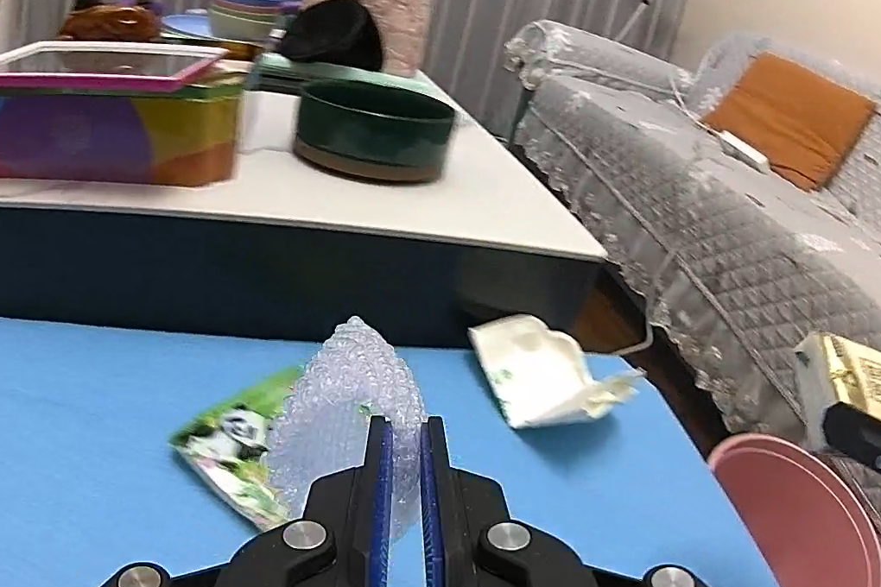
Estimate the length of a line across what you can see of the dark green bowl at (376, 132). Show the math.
Actual span ≈ 12.5 cm
Edge pixels: (297, 119), (447, 142)
Apparent span = sqrt((447 - 297)^2 + (142 - 119)^2) = 152 px
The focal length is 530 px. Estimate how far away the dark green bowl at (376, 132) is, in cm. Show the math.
Depth = focal length * actual span / apparent span = 530 * 12.5 / 152 = 43.6 cm
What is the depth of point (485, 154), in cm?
57.3
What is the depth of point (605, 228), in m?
1.23
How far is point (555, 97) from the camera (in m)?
1.50
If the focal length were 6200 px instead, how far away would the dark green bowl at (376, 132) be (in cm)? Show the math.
Depth = focal length * actual span / apparent span = 6200 * 12.5 / 152 = 509.9 cm
